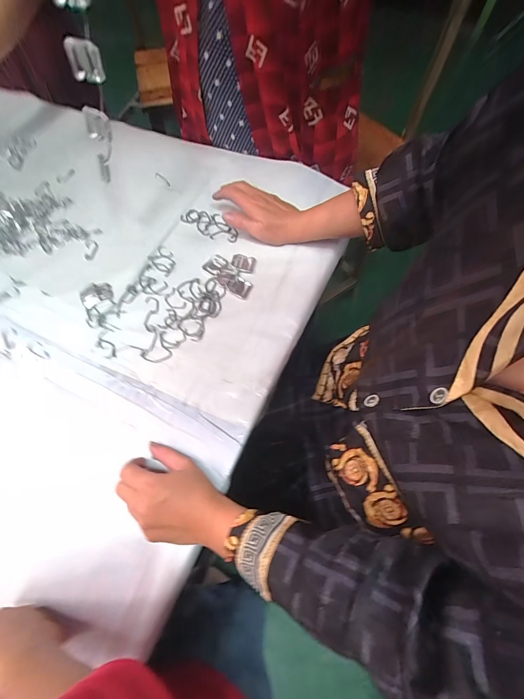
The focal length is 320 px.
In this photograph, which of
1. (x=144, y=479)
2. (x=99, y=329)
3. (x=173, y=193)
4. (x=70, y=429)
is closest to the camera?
(x=144, y=479)

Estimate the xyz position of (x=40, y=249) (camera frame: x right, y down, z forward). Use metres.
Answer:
(-0.365, -0.159, 0.521)

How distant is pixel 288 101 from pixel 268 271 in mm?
255

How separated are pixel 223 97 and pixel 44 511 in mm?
646

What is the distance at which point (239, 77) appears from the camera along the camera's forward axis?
1.685ft

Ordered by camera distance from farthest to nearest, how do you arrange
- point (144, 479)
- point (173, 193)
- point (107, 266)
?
point (173, 193), point (107, 266), point (144, 479)

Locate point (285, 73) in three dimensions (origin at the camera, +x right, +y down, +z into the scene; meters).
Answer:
(0.030, -0.386, 0.501)

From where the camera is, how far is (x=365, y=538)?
0.276 m

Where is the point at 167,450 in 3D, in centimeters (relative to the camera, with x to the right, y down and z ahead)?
(-11.2, 12.0, 35.8)

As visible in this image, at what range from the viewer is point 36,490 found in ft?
1.173

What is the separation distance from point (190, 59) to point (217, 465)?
0.597 meters

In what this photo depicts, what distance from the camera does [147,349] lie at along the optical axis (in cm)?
43.9

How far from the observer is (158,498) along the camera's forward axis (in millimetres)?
302

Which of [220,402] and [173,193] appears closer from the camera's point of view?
[220,402]

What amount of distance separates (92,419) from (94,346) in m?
0.105

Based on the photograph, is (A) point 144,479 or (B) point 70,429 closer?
(A) point 144,479

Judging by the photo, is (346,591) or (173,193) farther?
(173,193)

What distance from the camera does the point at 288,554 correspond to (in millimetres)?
262

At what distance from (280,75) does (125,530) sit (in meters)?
0.639

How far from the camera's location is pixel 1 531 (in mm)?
338

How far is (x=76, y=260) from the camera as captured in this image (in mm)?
510

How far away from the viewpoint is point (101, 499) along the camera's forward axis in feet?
1.163

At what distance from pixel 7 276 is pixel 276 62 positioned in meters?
0.507
